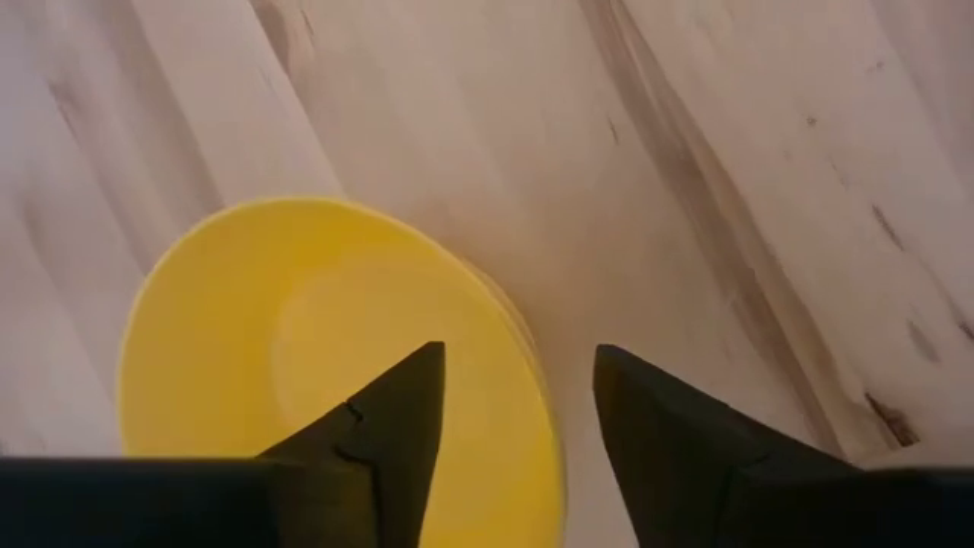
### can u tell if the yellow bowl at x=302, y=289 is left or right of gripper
left

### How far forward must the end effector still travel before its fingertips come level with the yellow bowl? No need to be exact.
6 cm

